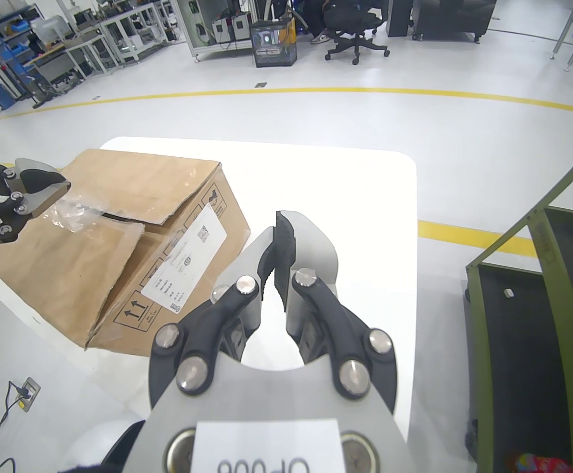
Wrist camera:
(1) What's the distance from my viewpoint to the white label @ (188, 255) in m? Round it.
Solution: 0.3 meters.
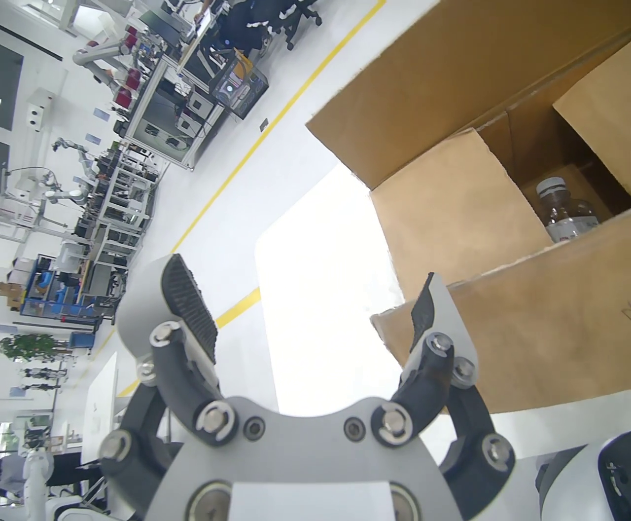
(2) What's the distance from my viewpoint to the spot at (331, 8) in m? Round it.
Solution: 2.0 meters.
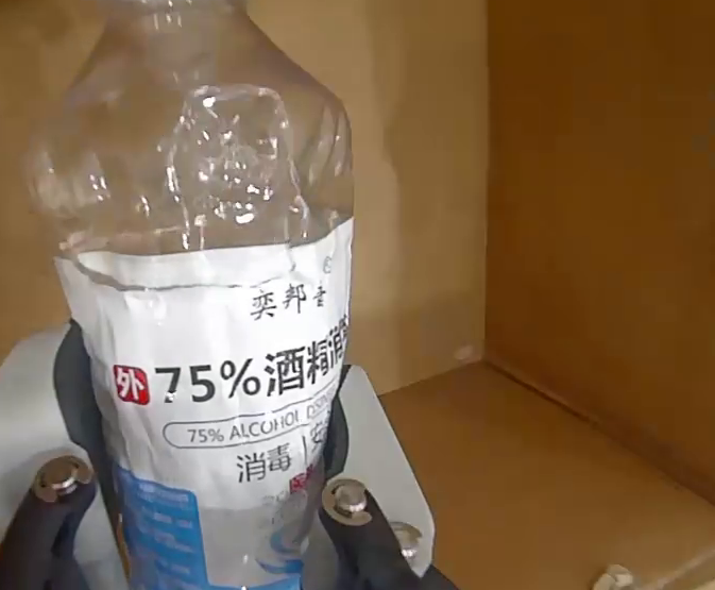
(3) What's the distance from my viewpoint to the box @ (668, 130) in m? Round it.
Solution: 0.2 meters.
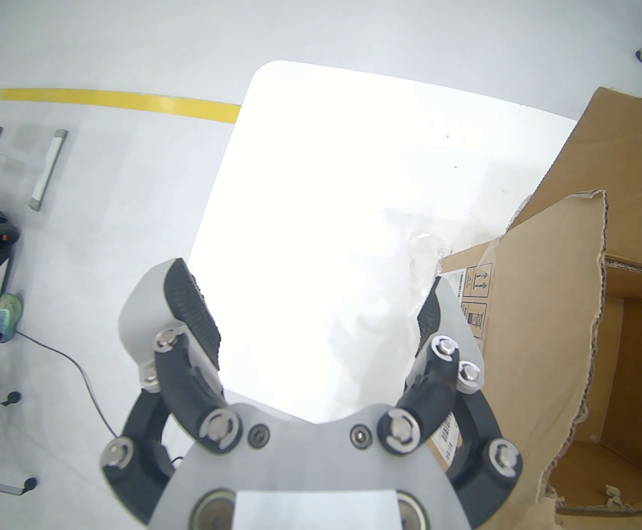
(4) What's the distance from my viewpoint to the table @ (324, 176) in m? Round it.
Solution: 0.4 meters.
